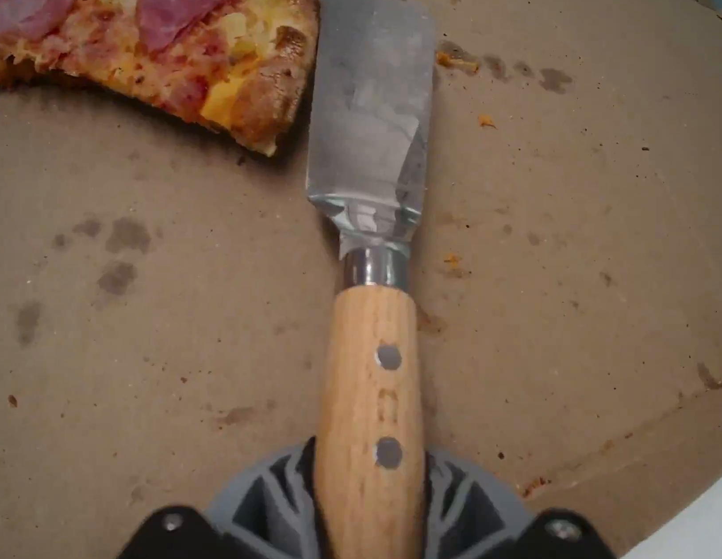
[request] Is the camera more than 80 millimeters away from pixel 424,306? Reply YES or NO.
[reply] YES
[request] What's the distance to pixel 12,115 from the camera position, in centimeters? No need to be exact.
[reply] roughly 16 centimeters
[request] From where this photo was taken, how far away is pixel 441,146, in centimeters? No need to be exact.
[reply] roughly 21 centimeters
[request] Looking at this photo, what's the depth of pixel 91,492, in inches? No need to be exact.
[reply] roughly 4 inches
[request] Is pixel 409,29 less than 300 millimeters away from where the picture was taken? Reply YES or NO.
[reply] YES
